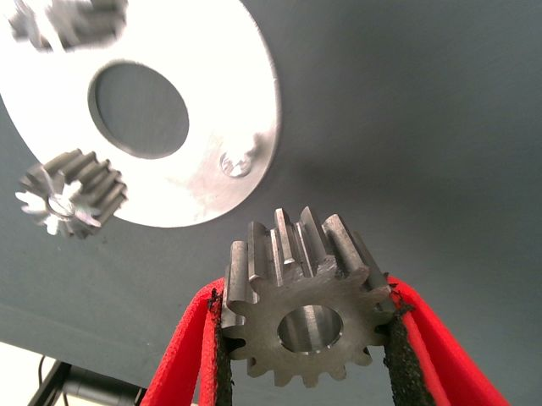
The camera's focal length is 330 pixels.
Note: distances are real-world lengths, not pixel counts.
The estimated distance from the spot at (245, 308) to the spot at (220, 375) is 0.6 in.
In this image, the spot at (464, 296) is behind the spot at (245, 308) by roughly 5.5 in.
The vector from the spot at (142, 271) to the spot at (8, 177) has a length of 4.0 in.
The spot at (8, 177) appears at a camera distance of 7.8 in.
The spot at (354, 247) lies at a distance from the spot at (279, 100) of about 3.9 in.
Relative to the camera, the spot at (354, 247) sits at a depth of 3.1 in.
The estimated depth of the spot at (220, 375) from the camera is 2.7 in.
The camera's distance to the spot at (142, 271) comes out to 9.2 in.
